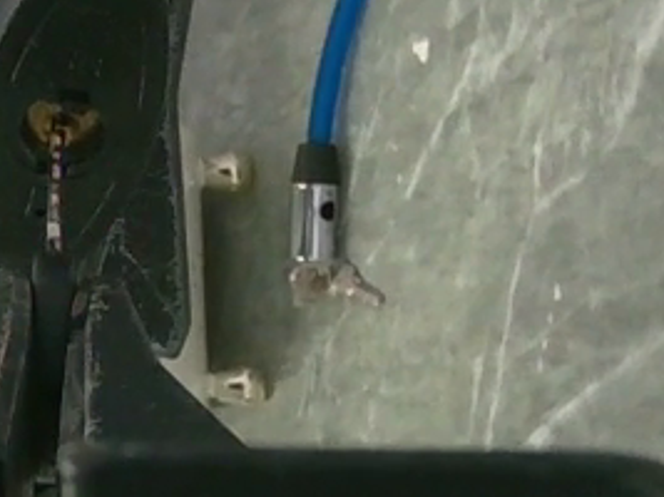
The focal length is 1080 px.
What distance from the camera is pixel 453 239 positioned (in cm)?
49.7

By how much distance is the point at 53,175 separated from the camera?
17.2 cm

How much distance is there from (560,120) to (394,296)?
0.131 meters

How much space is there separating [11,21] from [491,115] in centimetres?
34.4

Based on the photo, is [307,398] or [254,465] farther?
[307,398]

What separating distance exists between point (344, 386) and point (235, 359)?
0.118 meters

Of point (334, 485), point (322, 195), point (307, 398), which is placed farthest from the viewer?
point (307, 398)

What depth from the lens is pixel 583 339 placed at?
1.431 ft

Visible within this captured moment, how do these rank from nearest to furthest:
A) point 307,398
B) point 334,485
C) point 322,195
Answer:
point 334,485 → point 322,195 → point 307,398

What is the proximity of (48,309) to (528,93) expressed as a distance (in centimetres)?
36.1

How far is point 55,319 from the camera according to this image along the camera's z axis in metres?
0.120

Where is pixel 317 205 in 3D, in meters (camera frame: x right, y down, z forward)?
(-0.010, -0.023, 0.557)

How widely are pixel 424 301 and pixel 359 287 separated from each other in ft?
0.156

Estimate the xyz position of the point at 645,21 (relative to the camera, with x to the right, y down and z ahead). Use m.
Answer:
(0.109, -0.082, 0.410)

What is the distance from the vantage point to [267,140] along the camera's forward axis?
632mm

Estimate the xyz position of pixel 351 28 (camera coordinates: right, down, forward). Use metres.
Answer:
(0.008, -0.112, 0.554)

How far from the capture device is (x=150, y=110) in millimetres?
168

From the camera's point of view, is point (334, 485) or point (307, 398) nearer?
point (334, 485)

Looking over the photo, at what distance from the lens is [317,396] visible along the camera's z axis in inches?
23.16

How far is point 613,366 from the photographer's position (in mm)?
424

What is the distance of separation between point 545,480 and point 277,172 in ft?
1.943

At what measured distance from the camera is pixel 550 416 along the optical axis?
0.451 meters
